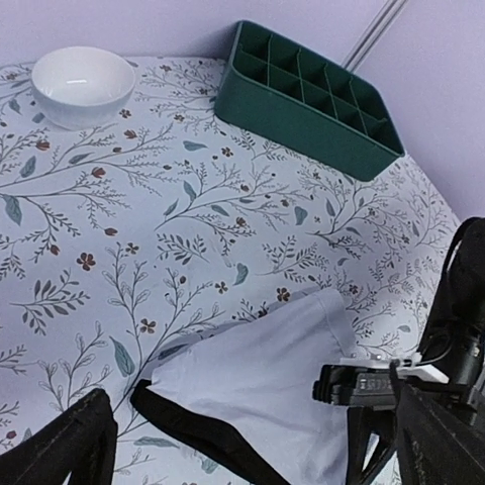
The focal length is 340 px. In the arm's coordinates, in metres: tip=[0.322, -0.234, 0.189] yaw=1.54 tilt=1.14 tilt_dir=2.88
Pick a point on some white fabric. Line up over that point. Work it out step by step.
White fabric: at (248, 378)
Where the gripper would land: (149, 433)
Offset right in the picture ≈ 0.081 m
Offset up in the picture ≈ 0.058 m
Picture right, in the arm's axes = (cos(yaw), sin(yaw)) = (cos(1.54), sin(1.54)) = (0.031, 1.000)
Picture up, in the arm's axes = (-sin(yaw), cos(yaw)) = (-1.000, 0.031)
Move = offset right · picture right + offset up · picture up = 0.081 · (0.031, 1.000) + 0.058 · (-1.000, 0.031) = (-0.055, 0.083) m
Goal = tip + move = (0.322, -0.234) + (-0.055, 0.083) = (0.267, -0.151) m
Length of the move = √((-0.055)² + 0.083²) = 0.100 m
Lined up before moving (within 0.02 m)? 0.100 ≥ 0.02, so no
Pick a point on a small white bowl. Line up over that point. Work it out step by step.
Small white bowl: at (83, 85)
Where the gripper would land: (149, 433)
Offset right in the picture ≈ -0.156 m
Offset up in the picture ≈ 0.339 m
Picture right, in the arm's axes = (cos(yaw), sin(yaw)) = (cos(1.54), sin(1.54)) = (0.031, 1.000)
Picture up, in the arm's axes = (-sin(yaw), cos(yaw)) = (-1.000, 0.031)
Move = offset right · picture right + offset up · picture up = -0.156 · (0.031, 1.000) + 0.339 · (-1.000, 0.031) = (-0.344, -0.145) m
Goal = tip + move = (0.322, -0.234) + (-0.344, -0.145) = (-0.022, -0.379) m
Length of the move = √((-0.344)² + (-0.145)²) = 0.373 m
Lined up before moving (within 0.02 m)? 0.373 ≥ 0.02, so no
